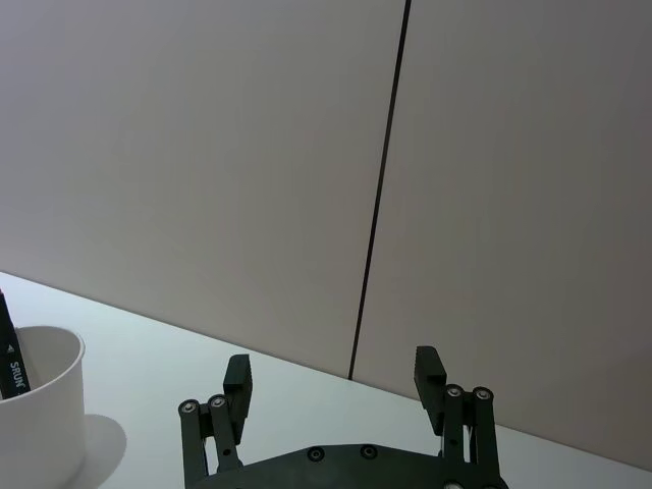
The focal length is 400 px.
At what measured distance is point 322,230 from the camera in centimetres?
41.4

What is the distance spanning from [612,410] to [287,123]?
0.41 m

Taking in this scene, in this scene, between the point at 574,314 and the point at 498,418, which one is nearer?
the point at 574,314

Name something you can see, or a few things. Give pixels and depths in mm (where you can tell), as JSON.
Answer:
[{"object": "cup", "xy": [37, 414], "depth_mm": 270}, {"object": "dark pen", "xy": [10, 361]}]

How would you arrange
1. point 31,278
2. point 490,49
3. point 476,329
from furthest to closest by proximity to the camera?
point 31,278
point 476,329
point 490,49

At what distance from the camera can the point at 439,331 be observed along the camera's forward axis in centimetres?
40.8

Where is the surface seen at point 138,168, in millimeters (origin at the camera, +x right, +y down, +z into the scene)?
(-217, -90, 468)

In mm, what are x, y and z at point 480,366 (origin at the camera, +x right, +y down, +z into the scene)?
(160, 123, 406)

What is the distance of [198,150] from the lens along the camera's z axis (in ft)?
1.42

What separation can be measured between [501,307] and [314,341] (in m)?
0.21

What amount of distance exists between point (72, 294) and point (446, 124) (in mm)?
558

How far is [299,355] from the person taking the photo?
48.3 cm

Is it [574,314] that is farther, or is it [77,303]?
[77,303]

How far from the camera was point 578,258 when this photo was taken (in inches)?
13.26

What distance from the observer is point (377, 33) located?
1.087ft

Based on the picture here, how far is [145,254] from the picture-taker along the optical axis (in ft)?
1.68

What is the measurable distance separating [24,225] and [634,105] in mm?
711

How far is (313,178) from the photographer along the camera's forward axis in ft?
1.30
